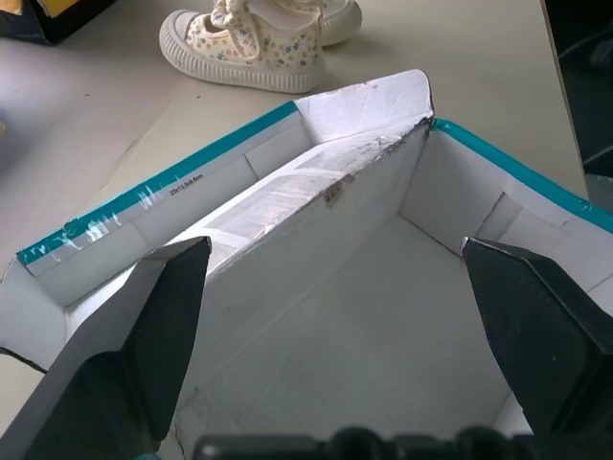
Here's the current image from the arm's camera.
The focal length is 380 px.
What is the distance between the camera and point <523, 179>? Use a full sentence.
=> Point <523, 179> is at a depth of 182 millimetres.
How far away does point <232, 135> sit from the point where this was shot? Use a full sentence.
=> The distance between the camera and point <232, 135> comes out to 223 millimetres.
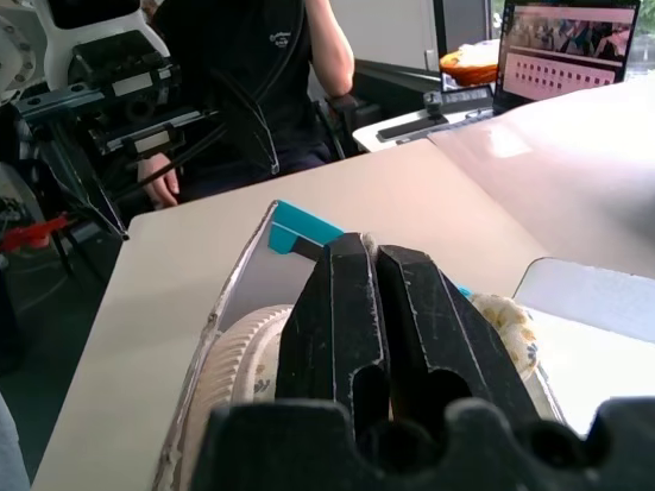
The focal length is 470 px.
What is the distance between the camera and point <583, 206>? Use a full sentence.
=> Point <583, 206> is at a depth of 421 millimetres.
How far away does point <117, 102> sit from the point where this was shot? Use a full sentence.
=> The distance between the camera and point <117, 102> comes out to 220 millimetres.
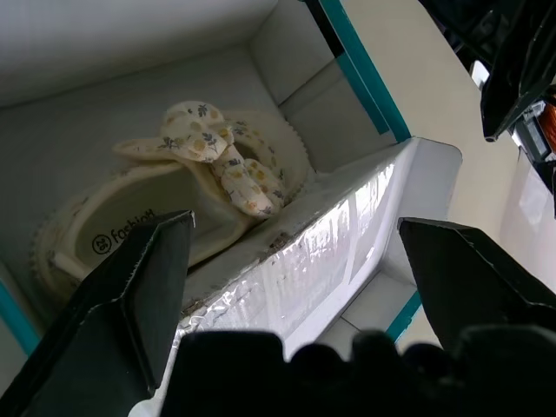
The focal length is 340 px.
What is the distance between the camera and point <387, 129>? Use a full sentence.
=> Point <387, 129> is at a depth of 209 millimetres.
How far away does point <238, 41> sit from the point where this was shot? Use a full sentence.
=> The distance between the camera and point <238, 41> comes out to 237 millimetres.
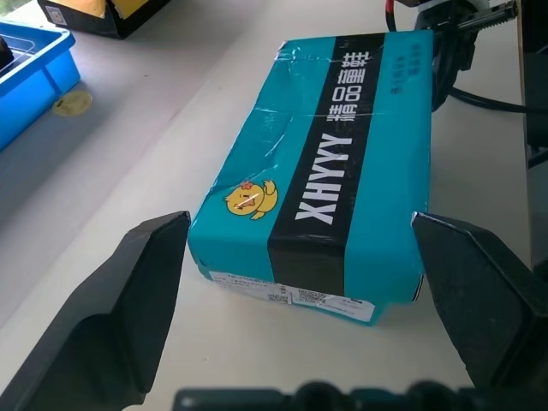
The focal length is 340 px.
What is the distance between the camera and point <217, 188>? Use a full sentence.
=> Point <217, 188> is at a depth of 198 millimetres.
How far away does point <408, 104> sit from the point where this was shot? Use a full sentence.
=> The distance between the camera and point <408, 104> comes out to 208 millimetres.
